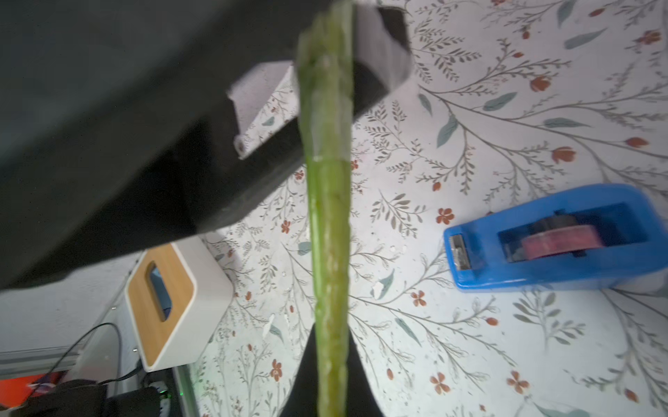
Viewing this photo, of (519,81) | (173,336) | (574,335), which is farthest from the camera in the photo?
(173,336)

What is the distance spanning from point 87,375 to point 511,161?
0.821m

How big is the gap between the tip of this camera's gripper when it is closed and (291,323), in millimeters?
214

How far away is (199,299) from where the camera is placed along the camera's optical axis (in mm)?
301

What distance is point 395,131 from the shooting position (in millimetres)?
295

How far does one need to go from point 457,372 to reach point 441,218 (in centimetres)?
12.5

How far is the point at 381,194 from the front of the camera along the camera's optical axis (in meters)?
0.277

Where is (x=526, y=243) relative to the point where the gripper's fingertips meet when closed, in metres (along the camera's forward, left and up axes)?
(0.064, -0.133, 0.025)

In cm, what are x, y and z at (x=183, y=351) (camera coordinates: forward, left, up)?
(31.9, 20.2, -18.8)

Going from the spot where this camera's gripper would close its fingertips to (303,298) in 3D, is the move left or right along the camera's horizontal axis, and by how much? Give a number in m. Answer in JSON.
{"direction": "left", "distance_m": 0.035}

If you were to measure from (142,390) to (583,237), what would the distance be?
20.04 inches

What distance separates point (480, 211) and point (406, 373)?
0.154 m

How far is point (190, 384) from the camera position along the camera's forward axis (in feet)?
1.108

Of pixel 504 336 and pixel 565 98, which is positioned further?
pixel 565 98

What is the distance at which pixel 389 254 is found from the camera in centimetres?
25.0

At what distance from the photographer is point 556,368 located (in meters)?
0.166

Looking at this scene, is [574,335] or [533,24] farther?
[533,24]

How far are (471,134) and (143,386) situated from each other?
0.565 metres

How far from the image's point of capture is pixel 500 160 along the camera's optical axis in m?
0.225

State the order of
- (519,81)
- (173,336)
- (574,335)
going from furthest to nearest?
1. (173,336)
2. (519,81)
3. (574,335)

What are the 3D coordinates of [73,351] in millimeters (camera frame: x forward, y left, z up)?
(530, 586, -312)

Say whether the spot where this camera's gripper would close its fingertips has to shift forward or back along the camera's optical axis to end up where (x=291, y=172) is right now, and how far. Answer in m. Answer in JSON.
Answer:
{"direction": "back", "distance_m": 0.029}

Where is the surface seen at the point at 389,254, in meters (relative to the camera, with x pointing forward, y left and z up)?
(0.251, -0.062, -0.050)

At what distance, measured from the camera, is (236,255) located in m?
0.374

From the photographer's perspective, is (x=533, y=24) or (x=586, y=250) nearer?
(x=586, y=250)

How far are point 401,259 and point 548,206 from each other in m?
0.124

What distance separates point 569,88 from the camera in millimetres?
214
